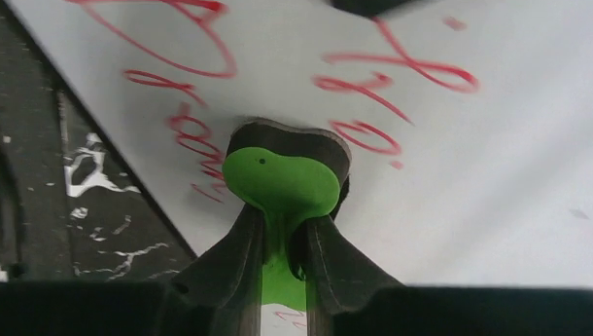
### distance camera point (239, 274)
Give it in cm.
8.4 cm or so.

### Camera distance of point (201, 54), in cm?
The camera is 11.1 cm from point (201, 54).

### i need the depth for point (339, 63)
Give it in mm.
It's 105 mm away.

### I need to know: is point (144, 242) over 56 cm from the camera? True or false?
False

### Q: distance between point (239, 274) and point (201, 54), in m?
It's about 0.060 m.

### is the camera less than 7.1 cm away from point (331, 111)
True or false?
False

